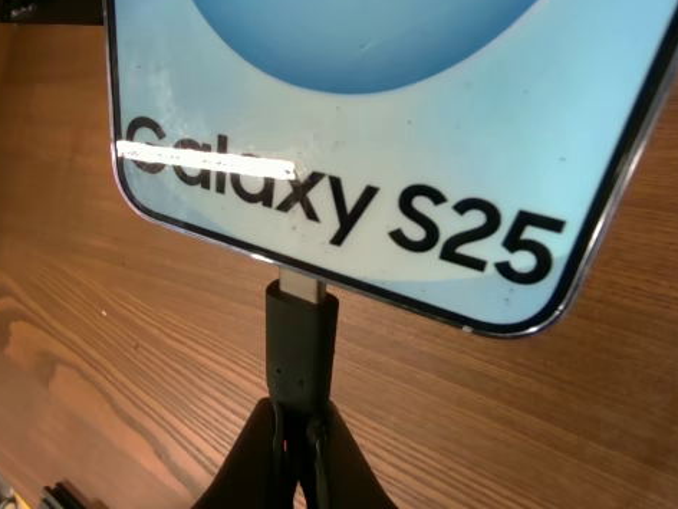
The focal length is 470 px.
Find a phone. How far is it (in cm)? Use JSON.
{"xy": [389, 107], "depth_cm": 5.5}
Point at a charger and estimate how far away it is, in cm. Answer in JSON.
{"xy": [300, 345], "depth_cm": 8.3}
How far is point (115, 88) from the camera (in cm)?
7.3
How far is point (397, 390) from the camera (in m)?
0.322
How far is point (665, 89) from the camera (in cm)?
4.4
